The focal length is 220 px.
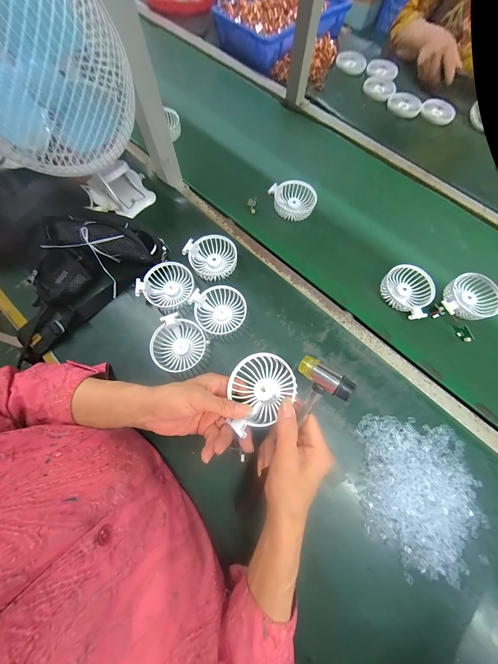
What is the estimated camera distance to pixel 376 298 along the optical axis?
425 mm

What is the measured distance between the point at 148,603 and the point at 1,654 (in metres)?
0.096

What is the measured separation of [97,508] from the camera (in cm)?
20.3

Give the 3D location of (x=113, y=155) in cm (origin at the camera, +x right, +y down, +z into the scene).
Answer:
(-22.1, -29.0, 35.4)

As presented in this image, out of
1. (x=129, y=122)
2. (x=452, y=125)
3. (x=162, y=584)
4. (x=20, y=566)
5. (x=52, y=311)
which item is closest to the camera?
(x=20, y=566)

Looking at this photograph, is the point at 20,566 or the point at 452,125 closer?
the point at 20,566

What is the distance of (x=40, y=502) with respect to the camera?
7.16 inches

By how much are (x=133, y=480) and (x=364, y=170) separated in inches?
29.36

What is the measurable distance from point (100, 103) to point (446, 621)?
0.811 m

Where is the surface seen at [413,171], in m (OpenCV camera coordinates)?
(0.395, -0.387, 0.519)

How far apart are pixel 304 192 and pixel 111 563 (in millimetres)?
623

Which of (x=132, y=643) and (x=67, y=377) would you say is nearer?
(x=132, y=643)

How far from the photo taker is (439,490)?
0.312 meters

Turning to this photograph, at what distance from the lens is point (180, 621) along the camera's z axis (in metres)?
0.193

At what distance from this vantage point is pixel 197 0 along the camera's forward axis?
0.710m

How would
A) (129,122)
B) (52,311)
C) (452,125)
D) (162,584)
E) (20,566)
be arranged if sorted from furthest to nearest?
(452,125) > (52,311) > (129,122) > (162,584) > (20,566)

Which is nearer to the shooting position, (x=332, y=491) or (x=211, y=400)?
(x=211, y=400)

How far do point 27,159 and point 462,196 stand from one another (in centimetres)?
82.5

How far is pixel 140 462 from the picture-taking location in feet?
0.892

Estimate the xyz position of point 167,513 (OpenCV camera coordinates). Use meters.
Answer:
(-0.093, 0.208, 0.247)

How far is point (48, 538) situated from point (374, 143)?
0.847 meters

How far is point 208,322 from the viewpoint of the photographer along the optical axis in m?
0.393

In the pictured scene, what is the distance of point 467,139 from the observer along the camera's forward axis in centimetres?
57.2
